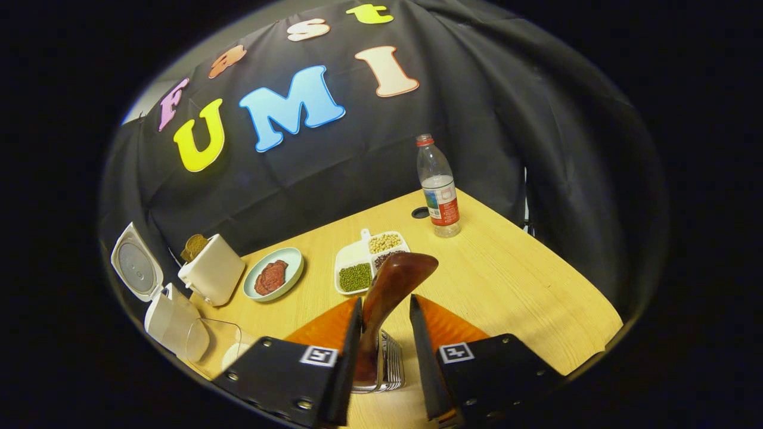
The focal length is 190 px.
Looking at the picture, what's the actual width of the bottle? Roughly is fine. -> About 2 inches
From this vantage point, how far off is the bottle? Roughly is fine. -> About 12 inches
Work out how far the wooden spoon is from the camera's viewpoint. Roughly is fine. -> About 4 inches
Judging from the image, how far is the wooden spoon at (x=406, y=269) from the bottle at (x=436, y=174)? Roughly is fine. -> About 10 inches
